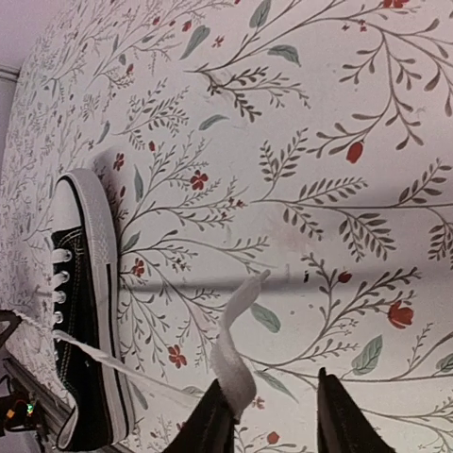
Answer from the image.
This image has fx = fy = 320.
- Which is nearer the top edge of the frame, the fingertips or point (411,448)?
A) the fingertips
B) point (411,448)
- A
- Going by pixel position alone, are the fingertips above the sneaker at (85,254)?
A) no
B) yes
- A
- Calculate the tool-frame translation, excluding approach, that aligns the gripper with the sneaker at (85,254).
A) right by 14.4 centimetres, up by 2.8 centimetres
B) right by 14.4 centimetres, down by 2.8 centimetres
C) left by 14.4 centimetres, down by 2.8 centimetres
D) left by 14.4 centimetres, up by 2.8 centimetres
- C
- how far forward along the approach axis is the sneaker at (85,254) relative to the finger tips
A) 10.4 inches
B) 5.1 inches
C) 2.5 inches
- B
